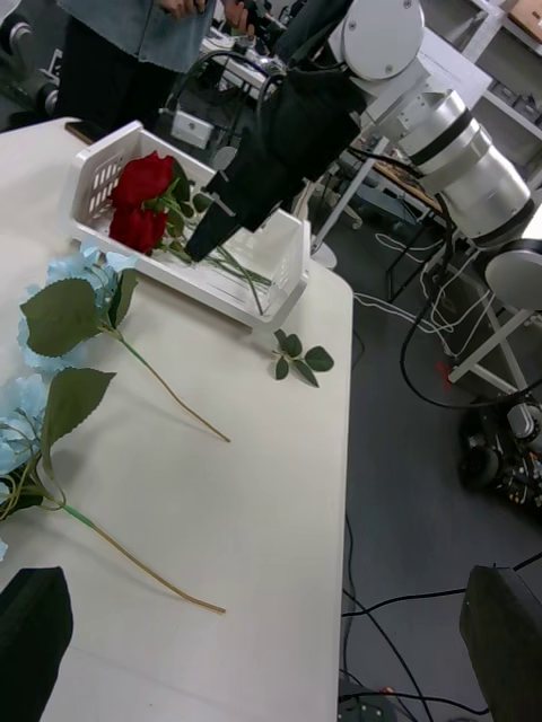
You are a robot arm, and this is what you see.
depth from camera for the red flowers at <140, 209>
662 millimetres
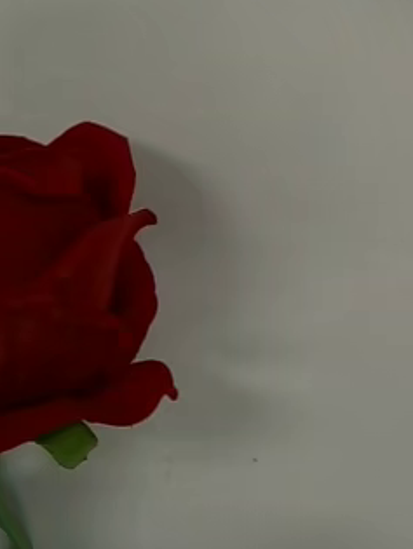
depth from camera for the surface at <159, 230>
182 millimetres
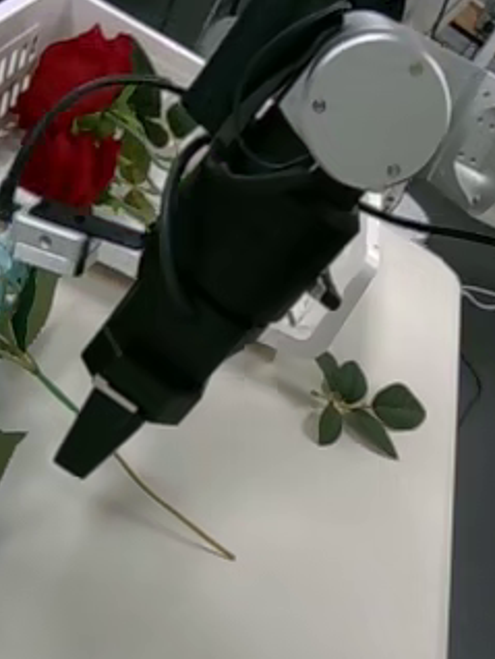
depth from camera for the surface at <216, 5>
3307 millimetres
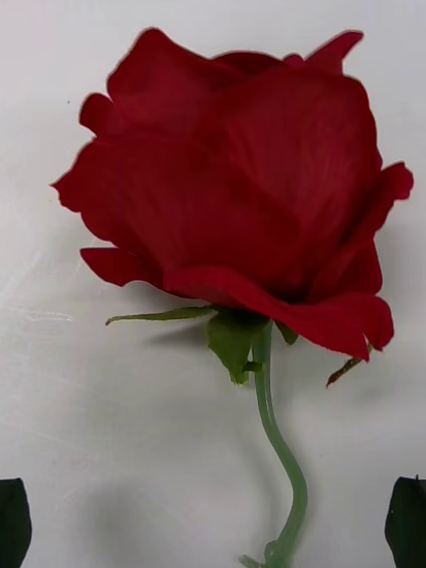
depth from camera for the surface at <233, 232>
92 millimetres
